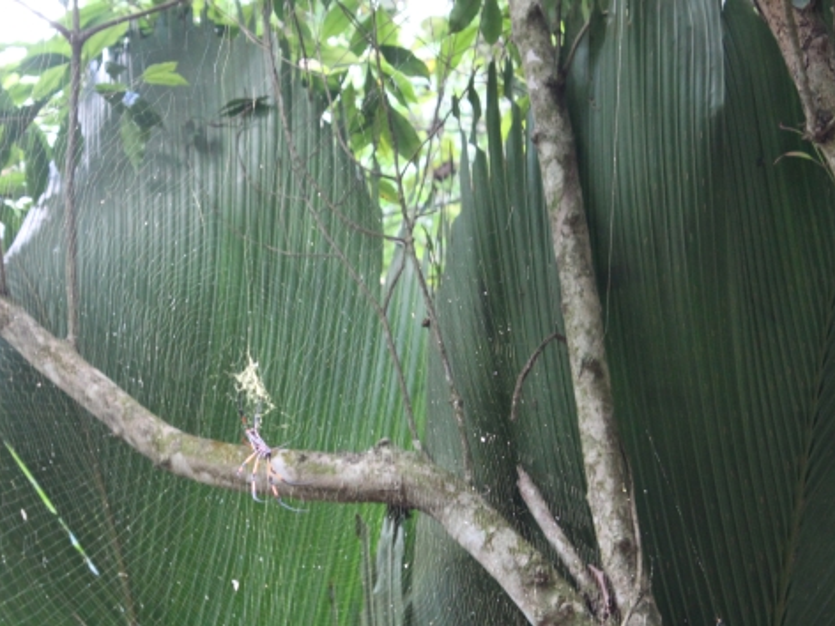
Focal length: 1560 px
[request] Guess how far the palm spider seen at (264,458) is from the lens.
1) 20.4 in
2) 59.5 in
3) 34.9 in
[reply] 2
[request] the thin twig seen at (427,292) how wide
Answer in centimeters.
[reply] 0.8 cm.
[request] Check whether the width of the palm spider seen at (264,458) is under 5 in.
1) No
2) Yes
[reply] 2
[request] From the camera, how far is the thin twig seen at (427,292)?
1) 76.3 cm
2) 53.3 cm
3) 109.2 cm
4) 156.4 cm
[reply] 4
